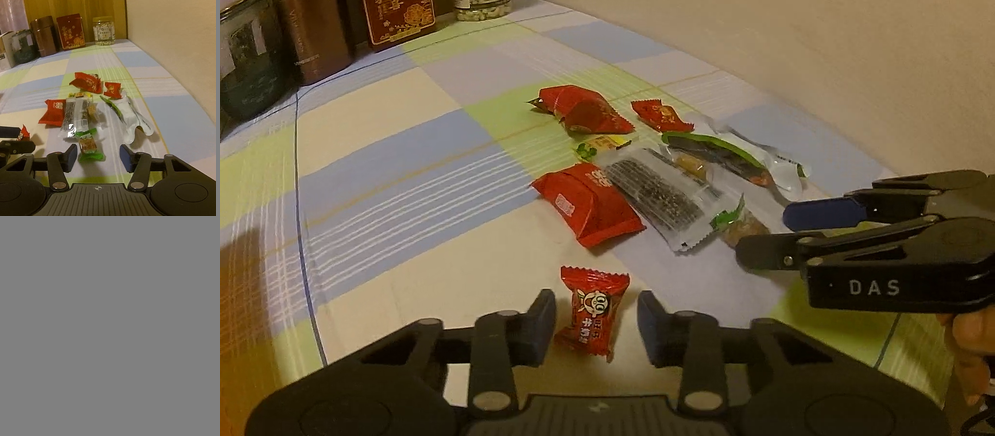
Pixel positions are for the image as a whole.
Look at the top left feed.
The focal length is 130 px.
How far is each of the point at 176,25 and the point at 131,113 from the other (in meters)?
0.261

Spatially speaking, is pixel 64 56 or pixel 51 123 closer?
pixel 51 123

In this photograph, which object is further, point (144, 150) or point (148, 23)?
point (148, 23)

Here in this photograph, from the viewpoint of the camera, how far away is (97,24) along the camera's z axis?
0.512 metres

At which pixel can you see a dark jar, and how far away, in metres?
(23, 46), 0.482 metres

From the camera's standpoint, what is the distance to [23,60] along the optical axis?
51.9 centimetres

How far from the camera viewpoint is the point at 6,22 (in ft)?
3.240

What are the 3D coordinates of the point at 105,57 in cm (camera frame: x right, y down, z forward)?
(-0.7, -17.6, 44.3)

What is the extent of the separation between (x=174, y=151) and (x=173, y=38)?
280 mm

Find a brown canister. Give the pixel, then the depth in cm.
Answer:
(44, 37), 49.1 cm

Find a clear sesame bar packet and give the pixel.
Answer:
(74, 117)

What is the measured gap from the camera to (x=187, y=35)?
0.739 feet

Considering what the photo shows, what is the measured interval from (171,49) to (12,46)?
2.214ft

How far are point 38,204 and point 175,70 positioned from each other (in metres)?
0.375

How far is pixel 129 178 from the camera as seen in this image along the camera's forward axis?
0.143m

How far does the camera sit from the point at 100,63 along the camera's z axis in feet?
1.321

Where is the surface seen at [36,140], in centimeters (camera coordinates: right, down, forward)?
(-11.9, 5.3, 19.3)

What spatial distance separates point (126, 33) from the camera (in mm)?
636

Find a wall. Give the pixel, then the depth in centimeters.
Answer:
[187, 46], 23.9 centimeters

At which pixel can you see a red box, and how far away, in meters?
[72,30], 0.506 meters

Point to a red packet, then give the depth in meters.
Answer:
[55, 112], 0.215 meters

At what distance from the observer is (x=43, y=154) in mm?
171

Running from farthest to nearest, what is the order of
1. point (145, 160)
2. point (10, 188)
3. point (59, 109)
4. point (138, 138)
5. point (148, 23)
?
point (148, 23) > point (59, 109) > point (138, 138) > point (145, 160) > point (10, 188)
